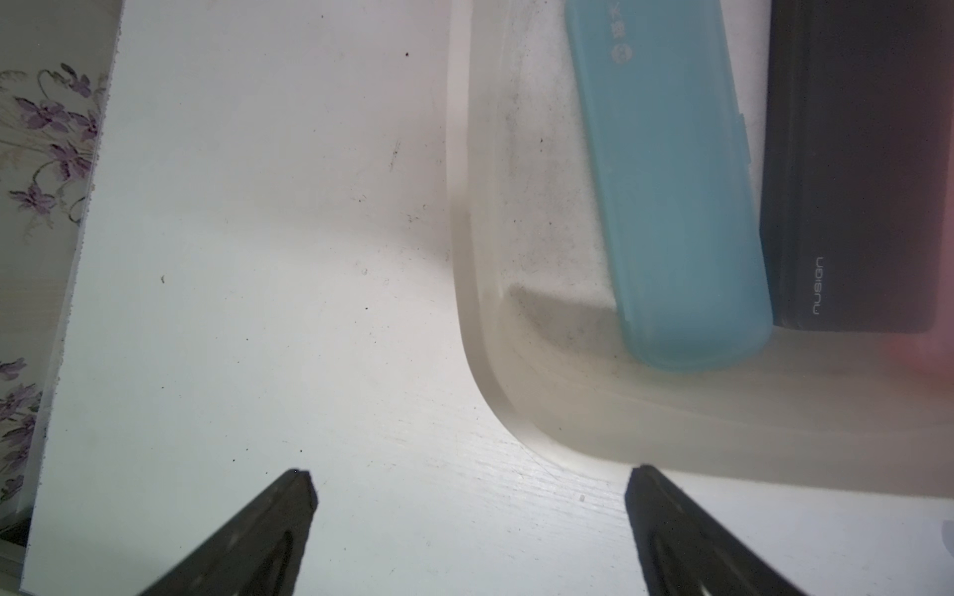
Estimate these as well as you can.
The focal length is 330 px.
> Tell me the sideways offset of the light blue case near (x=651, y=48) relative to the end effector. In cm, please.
9.6 centimeters right, approximately.
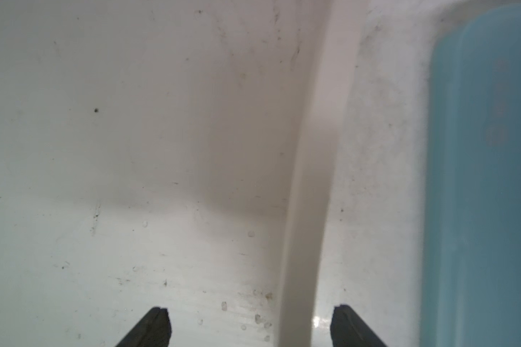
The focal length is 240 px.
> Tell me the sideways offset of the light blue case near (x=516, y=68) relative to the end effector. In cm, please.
12.5 centimeters right, approximately.
